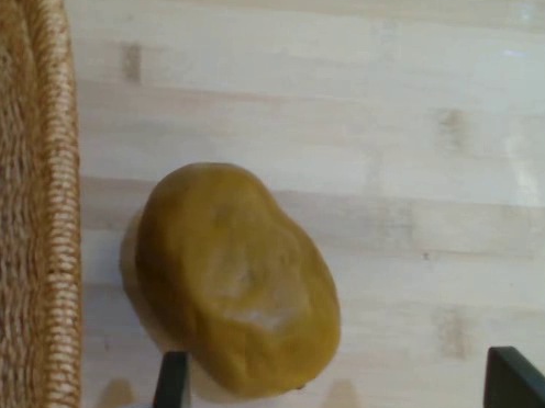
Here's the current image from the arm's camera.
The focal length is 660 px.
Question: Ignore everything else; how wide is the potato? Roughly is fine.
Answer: Close to 9 cm.

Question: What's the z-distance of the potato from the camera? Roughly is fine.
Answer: Depth: 22 cm.

